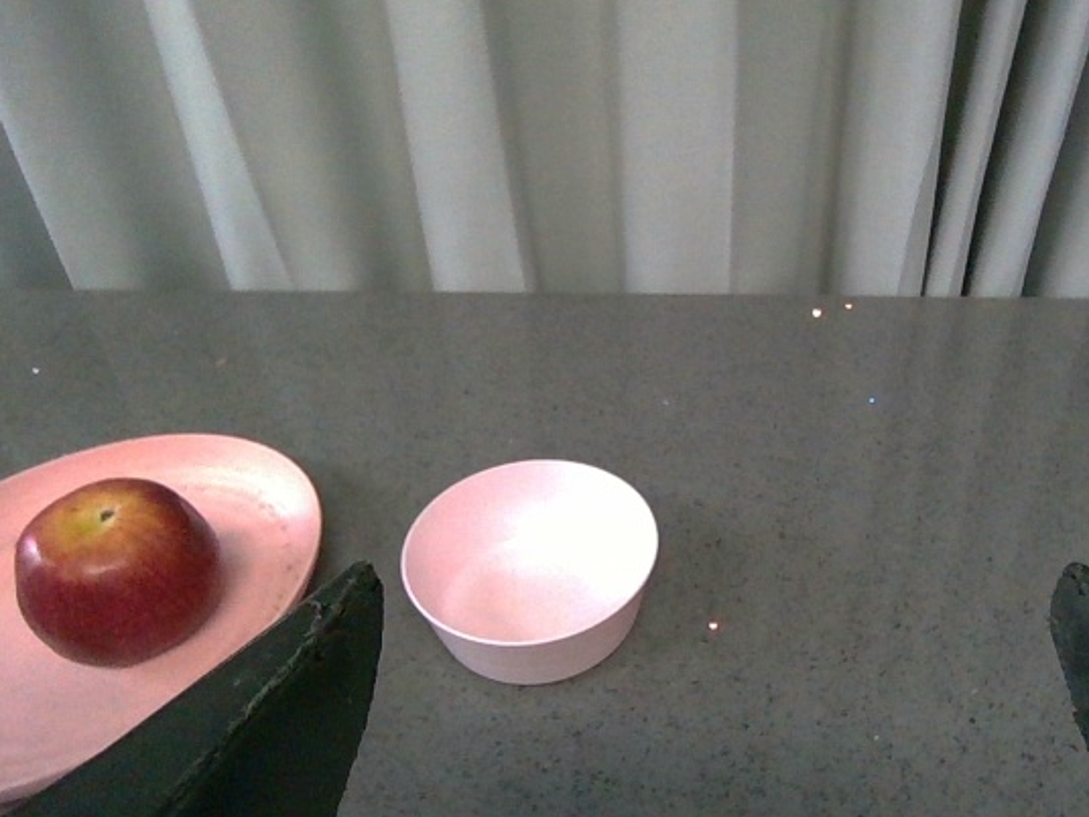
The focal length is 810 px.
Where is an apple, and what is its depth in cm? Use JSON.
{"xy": [118, 561], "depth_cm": 35.6}
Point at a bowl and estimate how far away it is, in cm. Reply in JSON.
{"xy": [525, 557], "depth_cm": 43.6}
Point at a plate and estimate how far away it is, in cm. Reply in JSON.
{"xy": [66, 710], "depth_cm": 35.4}
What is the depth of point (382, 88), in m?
0.661
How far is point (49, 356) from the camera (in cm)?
63.9
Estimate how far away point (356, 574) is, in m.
0.097
